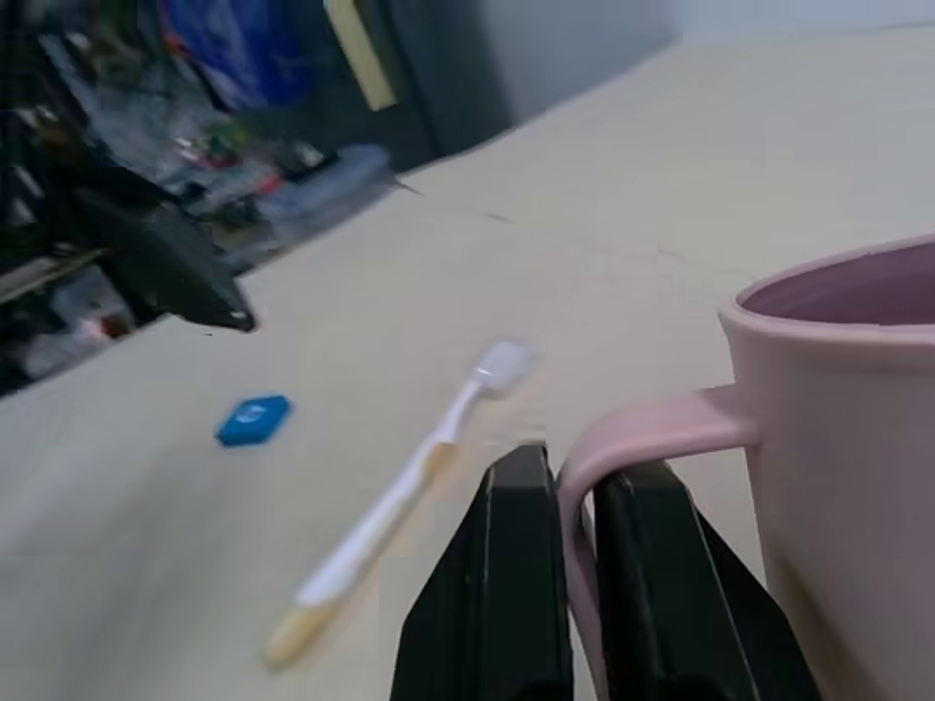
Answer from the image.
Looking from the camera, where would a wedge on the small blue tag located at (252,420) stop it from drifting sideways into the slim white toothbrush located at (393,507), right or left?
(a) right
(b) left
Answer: a
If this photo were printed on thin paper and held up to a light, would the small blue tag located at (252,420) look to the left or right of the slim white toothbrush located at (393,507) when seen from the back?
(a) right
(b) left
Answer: a
